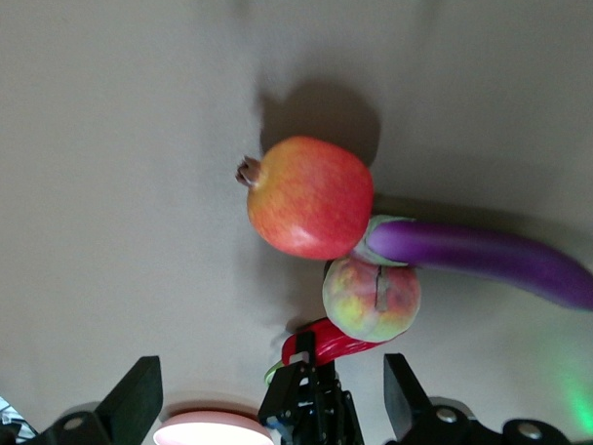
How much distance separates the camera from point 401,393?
12.1cm

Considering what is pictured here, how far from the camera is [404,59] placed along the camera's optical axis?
209mm

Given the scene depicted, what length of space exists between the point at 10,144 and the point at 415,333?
38.4 cm

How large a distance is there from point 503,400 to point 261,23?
52.7 centimetres

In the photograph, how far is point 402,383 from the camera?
0.402 ft

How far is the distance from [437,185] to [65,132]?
0.254 m

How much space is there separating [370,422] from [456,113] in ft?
1.567

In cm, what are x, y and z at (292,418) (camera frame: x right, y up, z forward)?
(-0.3, -15.0, 28.7)

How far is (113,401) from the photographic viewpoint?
11.5cm

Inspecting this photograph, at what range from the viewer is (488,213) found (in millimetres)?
281

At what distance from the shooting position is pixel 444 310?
14.25 inches

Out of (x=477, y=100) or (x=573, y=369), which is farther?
(x=573, y=369)

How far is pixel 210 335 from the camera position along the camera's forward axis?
41.0 cm

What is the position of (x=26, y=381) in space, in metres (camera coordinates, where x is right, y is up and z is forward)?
(-0.367, -0.216, 0.510)

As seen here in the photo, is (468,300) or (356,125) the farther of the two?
(468,300)

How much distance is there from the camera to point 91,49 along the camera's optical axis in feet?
0.691

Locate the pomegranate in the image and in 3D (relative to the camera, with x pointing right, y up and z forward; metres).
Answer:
(309, 196), at (0.007, 0.013, 0.197)

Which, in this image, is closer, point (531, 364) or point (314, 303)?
point (314, 303)
